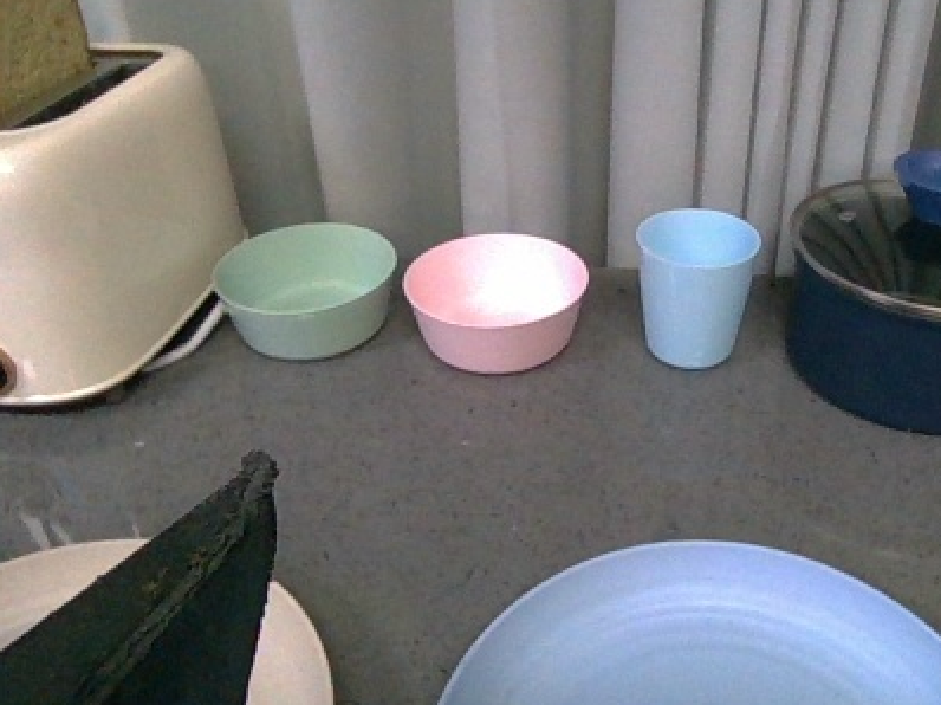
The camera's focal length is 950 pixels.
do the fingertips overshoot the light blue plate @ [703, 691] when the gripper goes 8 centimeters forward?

no

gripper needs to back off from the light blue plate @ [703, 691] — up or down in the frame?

up

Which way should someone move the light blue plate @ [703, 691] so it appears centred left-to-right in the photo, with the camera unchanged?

left

